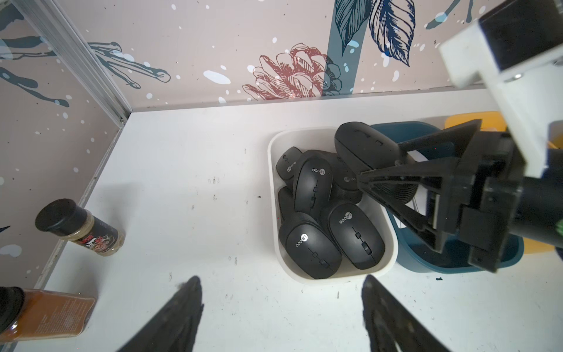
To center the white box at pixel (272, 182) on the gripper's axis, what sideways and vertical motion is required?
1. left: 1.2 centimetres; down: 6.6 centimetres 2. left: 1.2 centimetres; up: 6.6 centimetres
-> 1
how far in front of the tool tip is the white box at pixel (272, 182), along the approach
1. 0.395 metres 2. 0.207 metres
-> 2
